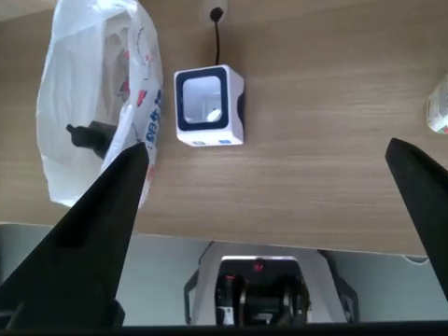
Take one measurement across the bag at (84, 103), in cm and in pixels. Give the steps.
Real size ~ 20.6 cm
Endpoints: (37, 103), (161, 103)
Apparent size = 161 - 37 = 124 px
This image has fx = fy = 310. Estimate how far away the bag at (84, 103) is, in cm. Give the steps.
Distance = focal length * real size / apparent size = 310 * 20.6 / 124 = 51.5 cm
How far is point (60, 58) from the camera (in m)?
0.495
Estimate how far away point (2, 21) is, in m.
0.705
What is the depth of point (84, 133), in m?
0.447
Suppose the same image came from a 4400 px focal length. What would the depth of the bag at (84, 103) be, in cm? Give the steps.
Distance = focal length * real size / apparent size = 4400 * 20.6 / 124 = 731.0 cm
